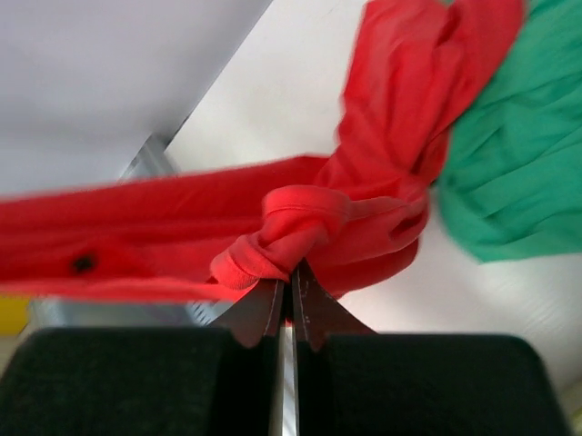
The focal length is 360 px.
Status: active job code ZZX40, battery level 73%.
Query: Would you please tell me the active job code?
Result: The job code is ZZX40.
Query: Depth to the spot at (461, 74), please. (in millimeters) No need to be exact. Don't use digits.
Result: Three hundred sixty-six millimetres.
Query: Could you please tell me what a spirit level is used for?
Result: A spirit level is used to check whether a surface is perfectly horizontal or vertical.
Query: Judging from the image, how far is the point at (282, 82) from the spot at (392, 150), in millimeters? No need to be exact. Don't use digits.
Result: Two hundred eighty-four millimetres.
Query: For this image, determine the depth of the point at (282, 82). (in millimeters) No need to be exact. Don't use digits.
Result: Five hundred ninety-six millimetres.
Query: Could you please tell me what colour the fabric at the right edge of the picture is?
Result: The fabric at the right edge is green.
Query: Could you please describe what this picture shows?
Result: A dark two-fingered gripper is holding a piece of red fabric above a pale surface, with a green fabric lying to the right.
